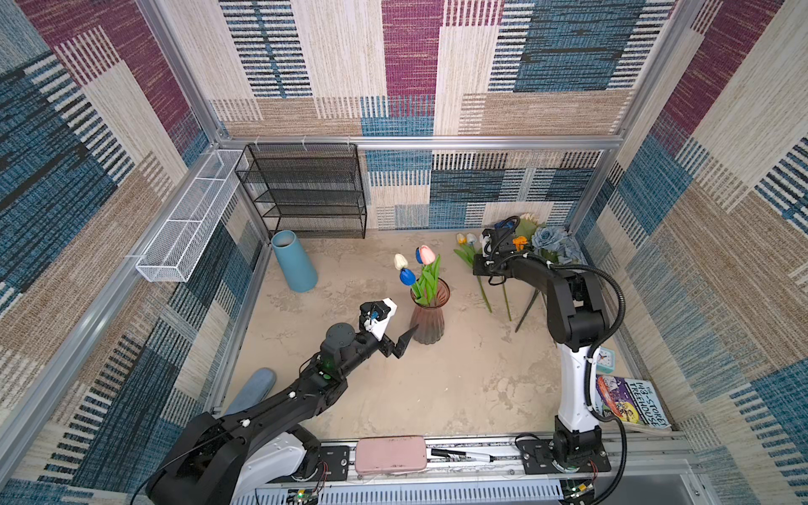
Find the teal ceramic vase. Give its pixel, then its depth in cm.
(293, 261), 92.0 cm
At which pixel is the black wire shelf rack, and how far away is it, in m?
(306, 190), 1.125 m
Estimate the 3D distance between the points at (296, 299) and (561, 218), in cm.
103.9
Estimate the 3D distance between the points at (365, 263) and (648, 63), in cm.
99.4
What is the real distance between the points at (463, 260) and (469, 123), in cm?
45.1
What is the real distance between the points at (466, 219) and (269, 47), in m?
0.826
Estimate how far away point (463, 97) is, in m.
0.890
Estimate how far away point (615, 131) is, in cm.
98.3
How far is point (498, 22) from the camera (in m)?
0.753
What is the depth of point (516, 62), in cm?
82.7
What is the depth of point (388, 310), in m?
0.666
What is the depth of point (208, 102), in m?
0.878
